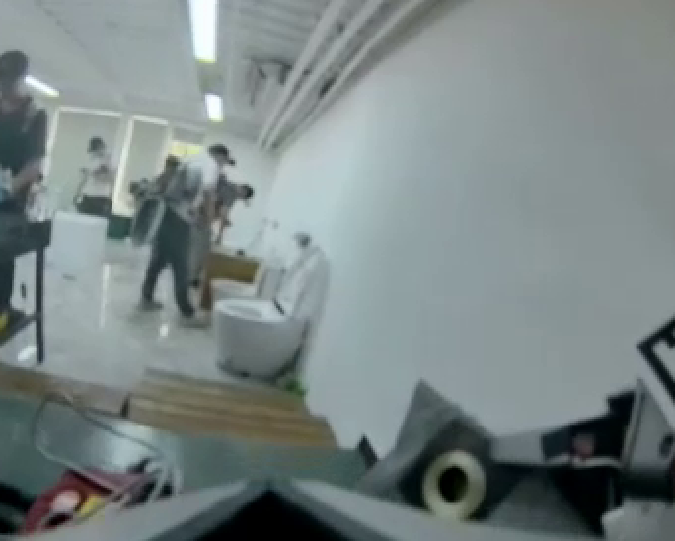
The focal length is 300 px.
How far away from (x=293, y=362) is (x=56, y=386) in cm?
160.0

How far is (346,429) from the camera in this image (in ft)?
4.206

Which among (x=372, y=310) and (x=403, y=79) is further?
(x=403, y=79)

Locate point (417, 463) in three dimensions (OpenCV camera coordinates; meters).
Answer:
(0.088, 0.184, 0.260)

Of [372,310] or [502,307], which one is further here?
[372,310]

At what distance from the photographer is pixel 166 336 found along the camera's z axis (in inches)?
81.82

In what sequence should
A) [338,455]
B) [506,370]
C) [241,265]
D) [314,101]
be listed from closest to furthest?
[506,370] < [338,455] < [241,265] < [314,101]

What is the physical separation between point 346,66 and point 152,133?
3.339 meters

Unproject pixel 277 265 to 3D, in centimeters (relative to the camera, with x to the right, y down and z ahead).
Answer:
(-51.0, -5.1, 255.5)

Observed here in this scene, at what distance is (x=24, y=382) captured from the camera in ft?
2.209

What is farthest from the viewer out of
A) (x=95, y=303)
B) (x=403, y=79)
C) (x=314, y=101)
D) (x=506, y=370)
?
(x=314, y=101)

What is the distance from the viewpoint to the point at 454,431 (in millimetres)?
265

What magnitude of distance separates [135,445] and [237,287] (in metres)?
2.043

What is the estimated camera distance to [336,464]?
39.32 inches

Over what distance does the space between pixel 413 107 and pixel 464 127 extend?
1.716ft

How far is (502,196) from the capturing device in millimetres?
948

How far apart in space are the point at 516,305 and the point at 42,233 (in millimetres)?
1879

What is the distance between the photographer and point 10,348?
1105 mm

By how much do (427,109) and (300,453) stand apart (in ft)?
5.488

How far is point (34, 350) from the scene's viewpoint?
1.208 m

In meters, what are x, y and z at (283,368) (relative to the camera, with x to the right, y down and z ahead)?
(-0.385, 0.715, 2.083)

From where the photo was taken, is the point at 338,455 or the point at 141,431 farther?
the point at 338,455

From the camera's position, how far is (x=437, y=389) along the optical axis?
927mm
